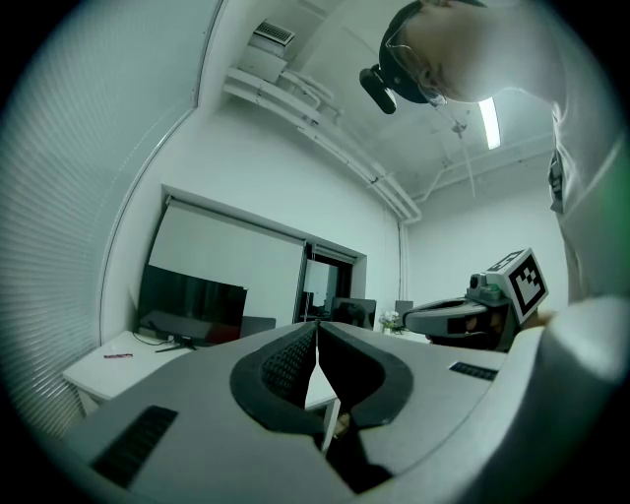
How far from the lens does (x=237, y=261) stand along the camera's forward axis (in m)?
1.23

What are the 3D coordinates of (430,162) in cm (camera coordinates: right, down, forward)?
(223.2, -169.6, 218.3)

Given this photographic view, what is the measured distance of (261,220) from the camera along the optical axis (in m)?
1.30

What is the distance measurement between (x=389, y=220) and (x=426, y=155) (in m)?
1.46

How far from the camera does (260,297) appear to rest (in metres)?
1.30

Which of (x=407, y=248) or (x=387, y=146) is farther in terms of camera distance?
(x=407, y=248)

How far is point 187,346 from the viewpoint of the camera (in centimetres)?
69.5

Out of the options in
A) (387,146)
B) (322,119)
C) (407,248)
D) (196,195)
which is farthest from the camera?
(407,248)

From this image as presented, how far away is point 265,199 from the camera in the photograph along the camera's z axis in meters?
1.30

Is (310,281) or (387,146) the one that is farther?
(387,146)

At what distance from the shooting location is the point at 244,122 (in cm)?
128.1

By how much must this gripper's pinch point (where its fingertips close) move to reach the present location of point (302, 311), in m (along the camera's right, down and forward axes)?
(-0.144, 0.652, 1.546)

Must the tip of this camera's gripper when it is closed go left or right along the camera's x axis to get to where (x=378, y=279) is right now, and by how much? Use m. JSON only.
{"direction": "right", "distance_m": 0.963}

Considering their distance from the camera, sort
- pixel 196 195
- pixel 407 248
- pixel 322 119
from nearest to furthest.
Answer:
pixel 196 195
pixel 322 119
pixel 407 248

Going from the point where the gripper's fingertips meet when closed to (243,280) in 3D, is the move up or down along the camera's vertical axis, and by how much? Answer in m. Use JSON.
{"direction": "down", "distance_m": 0.206}

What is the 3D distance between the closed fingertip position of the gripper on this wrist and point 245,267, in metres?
1.32

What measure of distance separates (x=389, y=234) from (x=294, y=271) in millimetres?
1968

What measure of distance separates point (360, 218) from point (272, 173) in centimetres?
135.8

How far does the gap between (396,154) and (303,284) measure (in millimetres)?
2696

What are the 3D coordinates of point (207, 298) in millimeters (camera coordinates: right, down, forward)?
(-664, 297, 784)

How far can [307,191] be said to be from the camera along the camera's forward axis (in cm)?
161.0

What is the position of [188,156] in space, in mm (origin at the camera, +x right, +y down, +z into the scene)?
(-1096, -829, 931)

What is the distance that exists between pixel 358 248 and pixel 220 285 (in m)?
1.66

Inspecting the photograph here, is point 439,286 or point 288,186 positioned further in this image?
point 439,286

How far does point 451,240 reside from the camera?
2231 millimetres

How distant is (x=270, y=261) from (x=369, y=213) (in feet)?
5.70

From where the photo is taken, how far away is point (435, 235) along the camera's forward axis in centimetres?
249.2
